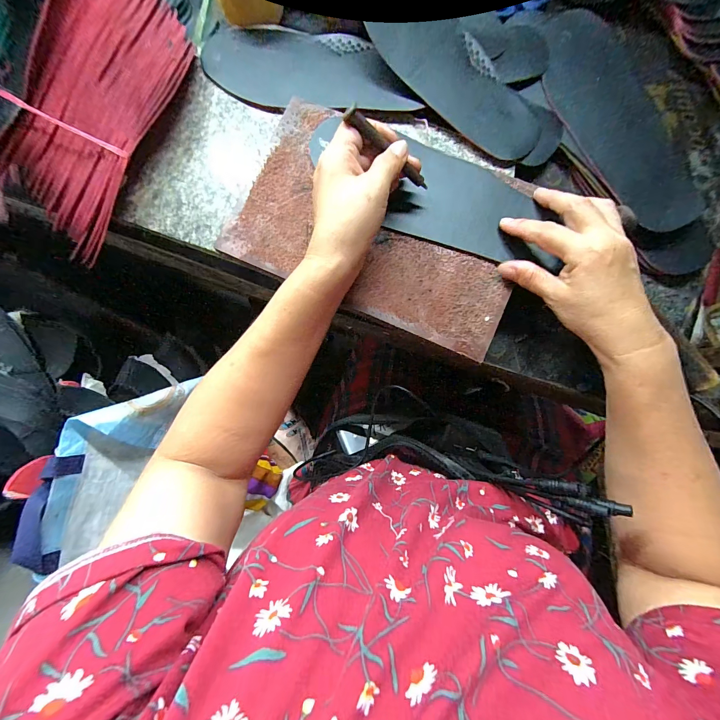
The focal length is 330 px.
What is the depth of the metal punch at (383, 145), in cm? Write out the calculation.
Edge pixels: (347, 109), (423, 188)
Real size ≈ 9.2 cm
Apparent size = √((423 - 347)² + (188 - 109)²) = 110 px
Depth = focal length × real size / apparent size = 330 × 9.2 / 110 = 27.6 cm
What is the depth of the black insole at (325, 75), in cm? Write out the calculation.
Edge pixels: (201, 69), (393, 72)
Real size ≈ 20.6 cm
Apparent size = √((393 - 201)² + (72 - 69)²) = 192 px
Depth = focal length × real size / apparent size = 330 × 20.6 / 192 = 35.4 cm
